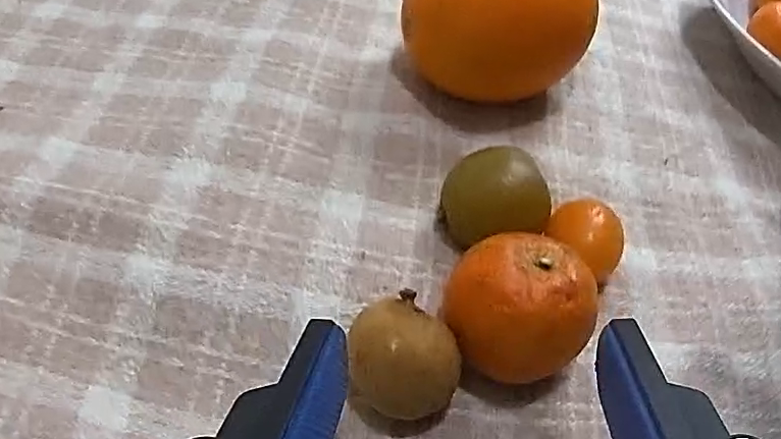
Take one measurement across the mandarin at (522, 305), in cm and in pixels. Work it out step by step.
Real size ~ 3.8 cm
Opposite edges: (489, 238), (557, 374)
Size in pixels = sqrt((557 - 489)**2 + (374 - 238)**2) = 152 px
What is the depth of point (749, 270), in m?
0.204
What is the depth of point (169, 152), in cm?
18.1
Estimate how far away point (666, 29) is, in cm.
30.7
